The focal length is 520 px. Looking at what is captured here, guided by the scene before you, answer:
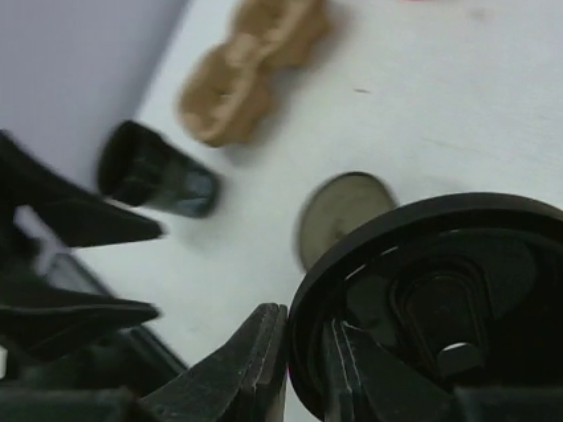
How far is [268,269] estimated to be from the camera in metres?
0.542

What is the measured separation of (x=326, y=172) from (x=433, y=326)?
39.5 centimetres

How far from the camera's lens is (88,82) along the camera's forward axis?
2.576 feet

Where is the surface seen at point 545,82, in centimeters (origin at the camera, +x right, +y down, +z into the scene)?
(21.1, -10.3, 40.9)

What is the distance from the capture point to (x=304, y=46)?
21.86 inches

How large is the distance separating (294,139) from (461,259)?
44.6cm

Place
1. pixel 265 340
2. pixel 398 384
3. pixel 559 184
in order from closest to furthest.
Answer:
pixel 398 384, pixel 265 340, pixel 559 184

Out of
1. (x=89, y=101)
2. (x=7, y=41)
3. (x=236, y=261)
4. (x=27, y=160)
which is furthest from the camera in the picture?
(x=89, y=101)

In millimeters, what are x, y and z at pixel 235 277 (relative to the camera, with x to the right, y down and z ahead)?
(-50, 72, 569)

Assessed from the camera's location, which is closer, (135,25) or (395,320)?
(395,320)

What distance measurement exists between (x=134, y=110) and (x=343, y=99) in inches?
16.78

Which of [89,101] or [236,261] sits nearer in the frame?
[236,261]

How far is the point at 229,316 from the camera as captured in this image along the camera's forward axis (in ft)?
1.829

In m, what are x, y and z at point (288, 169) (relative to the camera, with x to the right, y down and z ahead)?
(0.008, -0.044, 0.566)

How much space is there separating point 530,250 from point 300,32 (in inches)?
17.63

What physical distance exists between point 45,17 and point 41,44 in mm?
35

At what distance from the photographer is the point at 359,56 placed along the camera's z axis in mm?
548

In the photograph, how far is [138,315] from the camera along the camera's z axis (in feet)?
1.070

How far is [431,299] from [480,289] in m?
0.014

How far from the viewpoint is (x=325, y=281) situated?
138mm

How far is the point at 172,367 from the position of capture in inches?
23.28

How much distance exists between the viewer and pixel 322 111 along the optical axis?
559 mm

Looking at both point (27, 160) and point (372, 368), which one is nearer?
point (372, 368)
